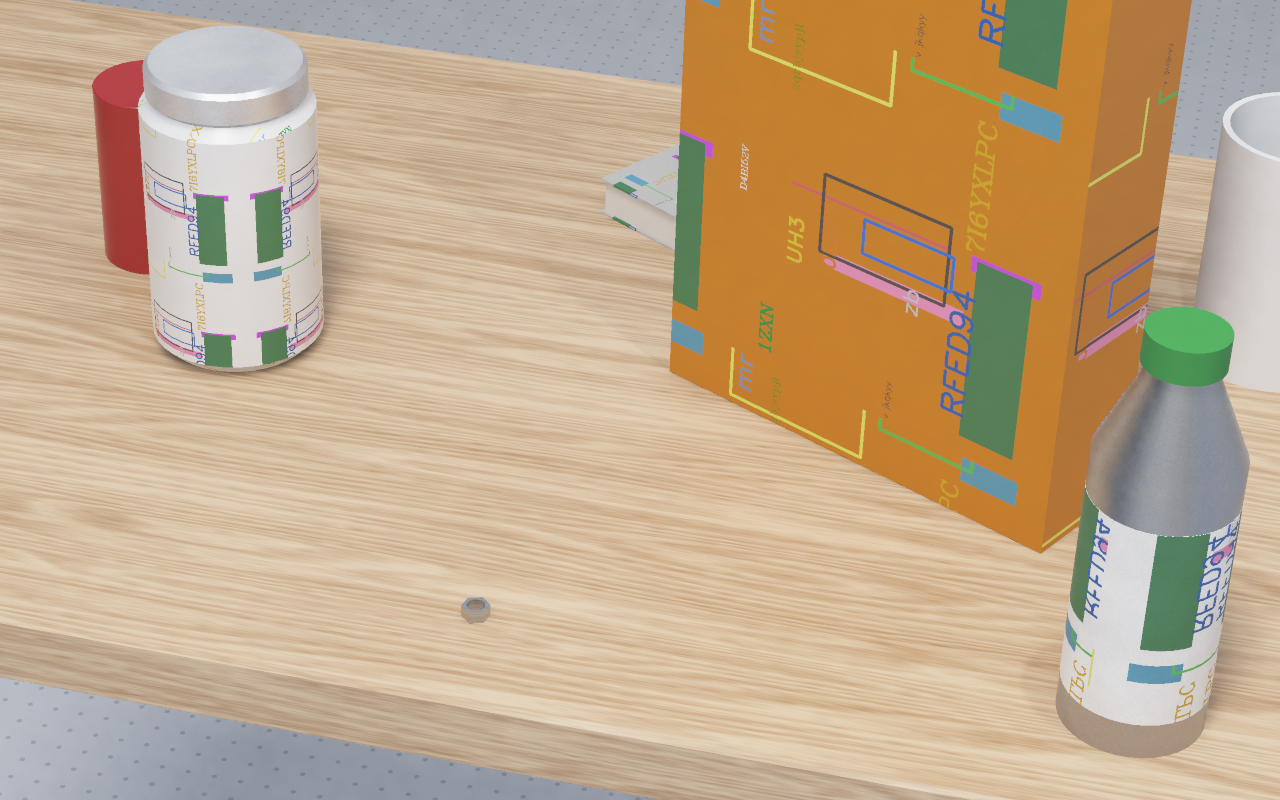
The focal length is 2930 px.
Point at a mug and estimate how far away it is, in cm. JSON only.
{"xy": [1246, 241], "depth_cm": 122.4}
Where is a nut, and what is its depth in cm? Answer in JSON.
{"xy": [473, 606], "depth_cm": 110.5}
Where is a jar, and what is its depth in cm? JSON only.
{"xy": [231, 197], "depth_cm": 119.0}
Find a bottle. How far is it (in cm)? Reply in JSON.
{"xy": [1156, 546], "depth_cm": 99.6}
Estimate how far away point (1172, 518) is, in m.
0.989
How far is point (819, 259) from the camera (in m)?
1.165
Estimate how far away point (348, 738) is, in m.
1.082
